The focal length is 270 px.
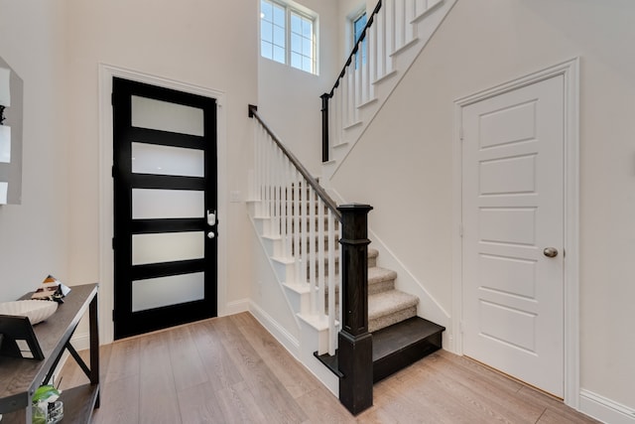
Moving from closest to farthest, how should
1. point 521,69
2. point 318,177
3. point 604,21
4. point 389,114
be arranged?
point 604,21 < point 521,69 < point 389,114 < point 318,177

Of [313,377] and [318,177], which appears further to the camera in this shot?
[318,177]

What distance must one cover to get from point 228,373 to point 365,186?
2.19 meters

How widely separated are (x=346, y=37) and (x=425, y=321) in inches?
174

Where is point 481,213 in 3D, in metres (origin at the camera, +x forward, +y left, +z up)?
(2.05, -1.25, -0.02)

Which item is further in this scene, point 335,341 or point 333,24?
point 333,24

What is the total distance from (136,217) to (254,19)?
257 cm

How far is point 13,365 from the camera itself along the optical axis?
33.4 inches

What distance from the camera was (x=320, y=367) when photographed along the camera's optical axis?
6.07ft

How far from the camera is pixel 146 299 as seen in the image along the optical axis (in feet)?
8.33

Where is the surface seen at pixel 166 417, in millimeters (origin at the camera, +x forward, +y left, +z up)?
(1546, 865, -1174)

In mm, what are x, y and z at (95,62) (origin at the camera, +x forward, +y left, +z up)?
(2291, 1879, 1269)

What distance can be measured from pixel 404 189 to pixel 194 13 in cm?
276

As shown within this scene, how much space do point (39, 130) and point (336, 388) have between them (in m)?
2.44

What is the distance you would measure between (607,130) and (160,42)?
11.5 feet

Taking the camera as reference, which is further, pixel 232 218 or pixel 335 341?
pixel 232 218

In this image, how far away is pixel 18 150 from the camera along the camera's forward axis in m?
1.33

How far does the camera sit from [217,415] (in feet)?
5.14

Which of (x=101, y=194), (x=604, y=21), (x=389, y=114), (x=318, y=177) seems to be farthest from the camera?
(x=318, y=177)

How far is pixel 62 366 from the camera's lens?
6.57 feet

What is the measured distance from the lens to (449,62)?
2.21m

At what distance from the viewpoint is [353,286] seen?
62.1 inches

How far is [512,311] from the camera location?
1.90 metres
